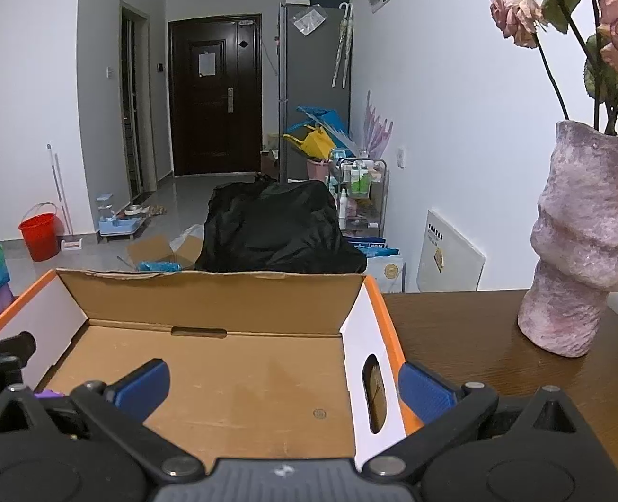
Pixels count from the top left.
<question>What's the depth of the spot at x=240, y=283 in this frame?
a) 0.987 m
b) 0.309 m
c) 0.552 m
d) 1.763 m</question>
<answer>b</answer>
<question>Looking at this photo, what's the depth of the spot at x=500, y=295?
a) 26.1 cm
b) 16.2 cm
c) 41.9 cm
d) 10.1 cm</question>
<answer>c</answer>
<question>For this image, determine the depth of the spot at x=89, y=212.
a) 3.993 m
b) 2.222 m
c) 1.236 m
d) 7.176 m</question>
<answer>b</answer>
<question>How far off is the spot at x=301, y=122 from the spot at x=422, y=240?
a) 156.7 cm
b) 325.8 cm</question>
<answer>a</answer>
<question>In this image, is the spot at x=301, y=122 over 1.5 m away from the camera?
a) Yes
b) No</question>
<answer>a</answer>
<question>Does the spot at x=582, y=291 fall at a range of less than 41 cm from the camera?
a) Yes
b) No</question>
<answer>a</answer>
